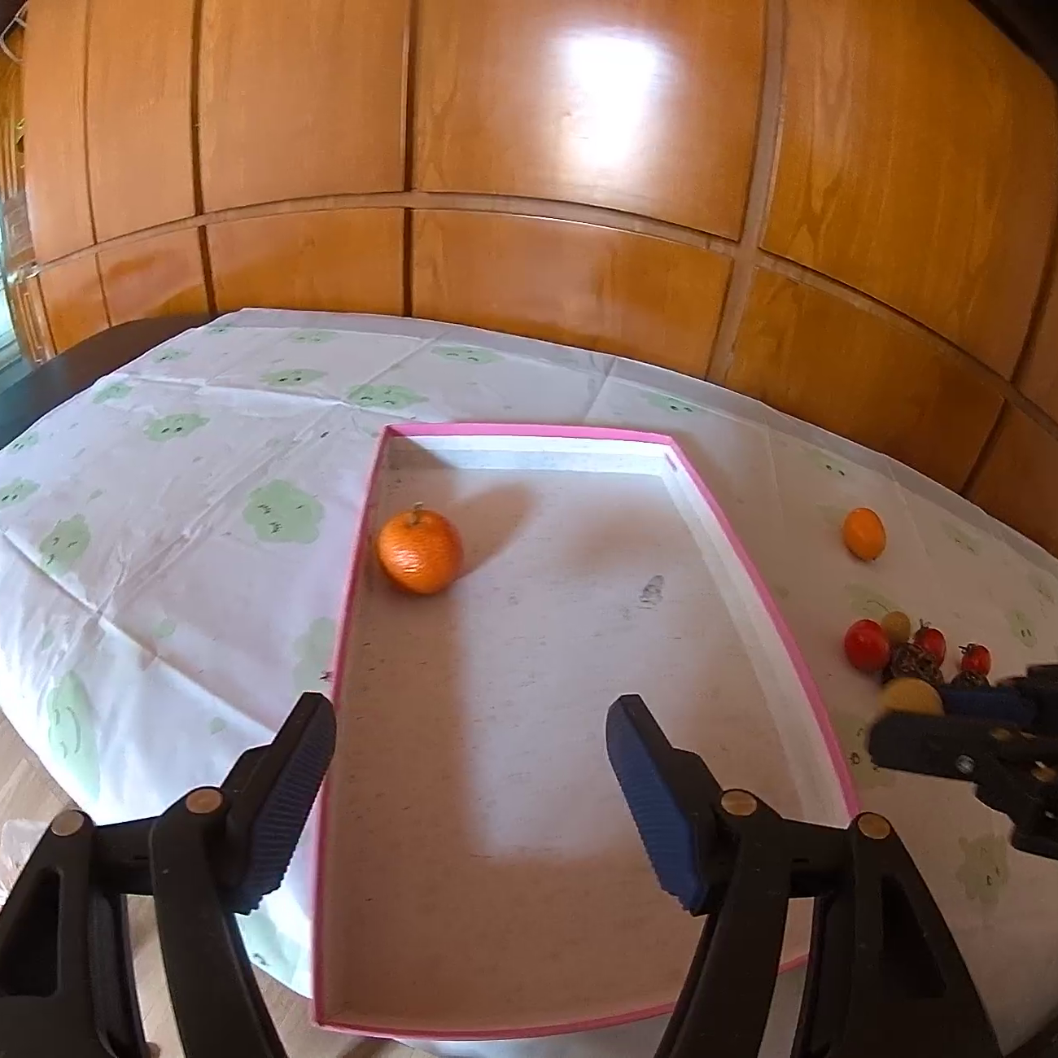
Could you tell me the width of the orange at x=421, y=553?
3.6 cm
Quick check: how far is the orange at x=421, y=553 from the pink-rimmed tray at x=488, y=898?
14.1 cm
